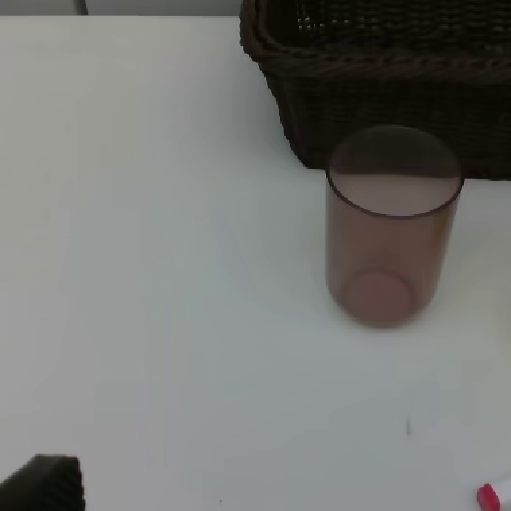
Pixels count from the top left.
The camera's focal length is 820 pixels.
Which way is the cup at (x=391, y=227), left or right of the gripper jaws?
Right
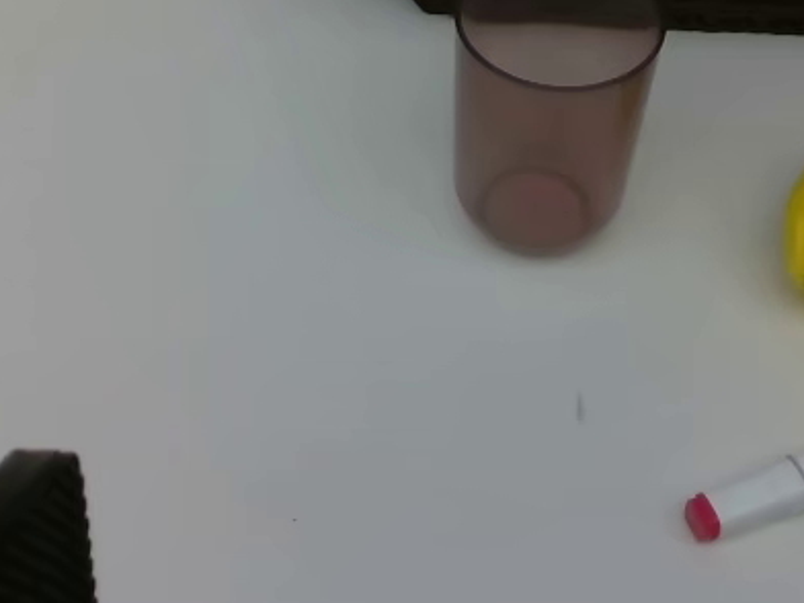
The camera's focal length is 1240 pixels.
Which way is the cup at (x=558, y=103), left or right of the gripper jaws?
Right
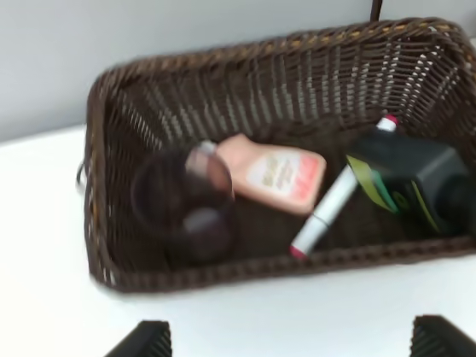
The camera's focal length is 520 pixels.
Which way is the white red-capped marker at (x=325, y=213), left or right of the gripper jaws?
Right
